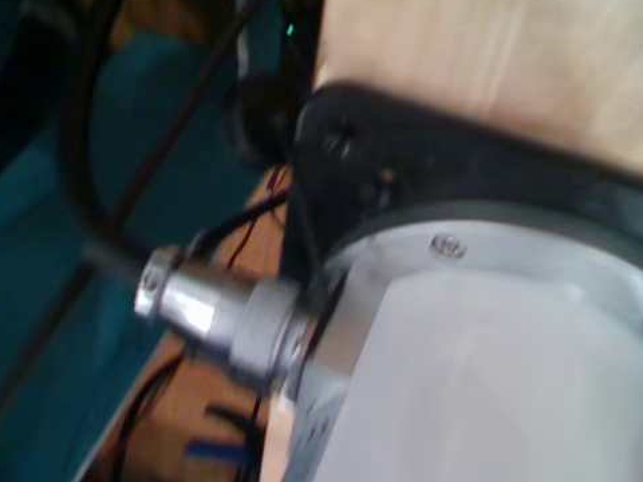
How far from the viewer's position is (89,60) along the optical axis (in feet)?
0.904

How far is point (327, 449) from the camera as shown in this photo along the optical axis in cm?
17.9

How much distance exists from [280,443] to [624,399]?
0.186 m

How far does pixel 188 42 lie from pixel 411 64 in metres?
1.220

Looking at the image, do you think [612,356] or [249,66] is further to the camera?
[249,66]

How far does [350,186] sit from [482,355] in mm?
58

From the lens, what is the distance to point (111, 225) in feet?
0.763

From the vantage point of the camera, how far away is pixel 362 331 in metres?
0.204

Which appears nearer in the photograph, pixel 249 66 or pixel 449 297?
pixel 449 297

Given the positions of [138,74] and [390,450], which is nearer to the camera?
[390,450]

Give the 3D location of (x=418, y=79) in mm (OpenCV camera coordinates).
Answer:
(22, -37, 189)

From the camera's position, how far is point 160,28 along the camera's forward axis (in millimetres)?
1335

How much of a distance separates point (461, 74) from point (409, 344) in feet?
0.206

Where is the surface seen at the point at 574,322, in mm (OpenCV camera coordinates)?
(58, 19, 191)

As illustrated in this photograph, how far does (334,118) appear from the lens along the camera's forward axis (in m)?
0.200

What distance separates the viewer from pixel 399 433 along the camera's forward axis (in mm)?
172

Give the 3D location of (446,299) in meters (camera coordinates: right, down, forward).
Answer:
(0.030, 0.014, 0.196)

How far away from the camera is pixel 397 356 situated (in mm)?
189

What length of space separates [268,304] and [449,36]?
83 mm

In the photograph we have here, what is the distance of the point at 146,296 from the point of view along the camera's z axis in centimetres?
21.7

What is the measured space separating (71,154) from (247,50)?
872 millimetres
